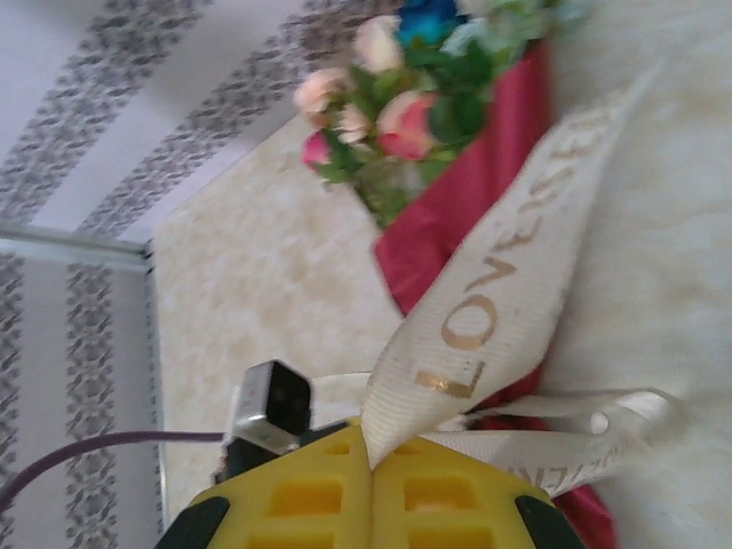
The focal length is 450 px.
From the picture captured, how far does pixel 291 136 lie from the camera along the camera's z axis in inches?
23.14

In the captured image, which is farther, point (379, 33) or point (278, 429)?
point (379, 33)

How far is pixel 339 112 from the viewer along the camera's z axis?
1.467 feet

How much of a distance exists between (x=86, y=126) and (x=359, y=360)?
17.15 inches

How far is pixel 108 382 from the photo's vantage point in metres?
0.769

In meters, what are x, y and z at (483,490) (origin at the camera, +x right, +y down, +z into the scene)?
(0.017, 0.031, 0.066)

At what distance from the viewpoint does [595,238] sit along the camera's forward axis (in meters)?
0.345

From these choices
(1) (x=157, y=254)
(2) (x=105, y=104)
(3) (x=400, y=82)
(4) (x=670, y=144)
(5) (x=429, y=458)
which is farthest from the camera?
(1) (x=157, y=254)

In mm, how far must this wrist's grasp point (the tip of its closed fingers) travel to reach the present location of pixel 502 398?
261

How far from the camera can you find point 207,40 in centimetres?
45.6

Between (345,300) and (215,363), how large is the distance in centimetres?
26.0

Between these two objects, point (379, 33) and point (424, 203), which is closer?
point (424, 203)

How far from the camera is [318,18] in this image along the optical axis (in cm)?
45.4

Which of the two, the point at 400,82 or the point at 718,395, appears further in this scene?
the point at 400,82

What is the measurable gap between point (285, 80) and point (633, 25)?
1.161 feet

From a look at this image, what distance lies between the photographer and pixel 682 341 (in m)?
0.304

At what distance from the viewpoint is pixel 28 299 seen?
2.358ft

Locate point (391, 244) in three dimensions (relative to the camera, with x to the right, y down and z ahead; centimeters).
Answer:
(2.0, -2.8, 35.3)

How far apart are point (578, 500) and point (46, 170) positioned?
71.7 cm

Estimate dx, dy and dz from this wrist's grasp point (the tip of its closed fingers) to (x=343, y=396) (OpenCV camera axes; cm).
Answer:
(-2.5, 9.1, 39.4)

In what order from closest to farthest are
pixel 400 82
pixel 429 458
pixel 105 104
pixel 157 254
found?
1. pixel 429 458
2. pixel 400 82
3. pixel 105 104
4. pixel 157 254

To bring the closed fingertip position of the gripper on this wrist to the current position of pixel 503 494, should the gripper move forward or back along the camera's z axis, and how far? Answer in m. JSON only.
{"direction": "back", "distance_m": 0.029}

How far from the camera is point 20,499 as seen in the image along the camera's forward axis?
634 mm

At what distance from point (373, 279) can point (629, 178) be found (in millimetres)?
249

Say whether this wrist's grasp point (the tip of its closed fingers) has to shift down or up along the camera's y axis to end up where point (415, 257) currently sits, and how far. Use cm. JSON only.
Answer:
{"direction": "up", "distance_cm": 5.2}

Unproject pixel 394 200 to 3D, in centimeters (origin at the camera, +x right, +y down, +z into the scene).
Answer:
(2.7, -7.5, 43.1)

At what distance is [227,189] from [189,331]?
0.227 m
